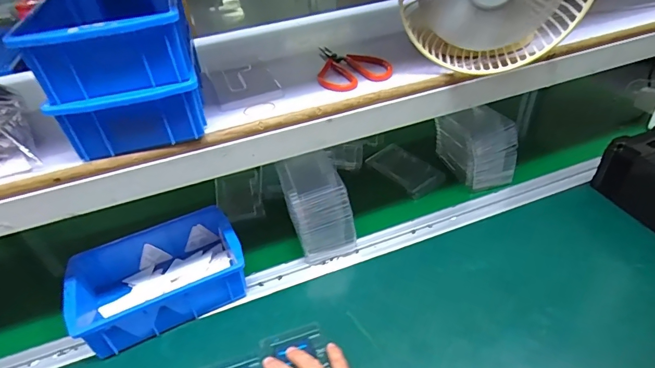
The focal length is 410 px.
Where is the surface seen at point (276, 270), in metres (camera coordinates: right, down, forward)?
(-0.071, 0.120, 0.573)

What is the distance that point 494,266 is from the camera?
55.9cm

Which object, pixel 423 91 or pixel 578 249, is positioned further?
pixel 578 249

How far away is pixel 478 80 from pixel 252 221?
382mm

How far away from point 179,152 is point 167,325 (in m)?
0.223

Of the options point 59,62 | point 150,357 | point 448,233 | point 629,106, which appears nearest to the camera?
point 59,62

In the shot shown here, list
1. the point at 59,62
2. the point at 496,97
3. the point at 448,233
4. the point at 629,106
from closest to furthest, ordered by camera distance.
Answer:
the point at 59,62
the point at 496,97
the point at 448,233
the point at 629,106

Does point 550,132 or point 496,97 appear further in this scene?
point 550,132

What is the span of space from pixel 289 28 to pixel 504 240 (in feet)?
1.493

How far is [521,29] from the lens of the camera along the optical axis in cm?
49.1

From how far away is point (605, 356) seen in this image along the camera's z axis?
1.479 feet

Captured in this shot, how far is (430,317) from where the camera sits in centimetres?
50.4

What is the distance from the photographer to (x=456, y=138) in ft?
2.130

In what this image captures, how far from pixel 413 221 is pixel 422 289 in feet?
0.405

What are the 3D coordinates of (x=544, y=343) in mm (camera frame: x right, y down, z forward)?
(249, 183, 473)

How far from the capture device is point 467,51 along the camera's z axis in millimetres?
509

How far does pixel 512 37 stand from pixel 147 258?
56.3 cm

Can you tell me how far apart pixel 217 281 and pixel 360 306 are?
179 millimetres

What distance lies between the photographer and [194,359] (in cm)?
46.9

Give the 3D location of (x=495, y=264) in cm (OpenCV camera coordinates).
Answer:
(22.9, 11.0, 56.3)

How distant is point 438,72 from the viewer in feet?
1.645

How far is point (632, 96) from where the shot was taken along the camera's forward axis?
0.780m

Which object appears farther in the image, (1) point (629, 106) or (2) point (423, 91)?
(1) point (629, 106)
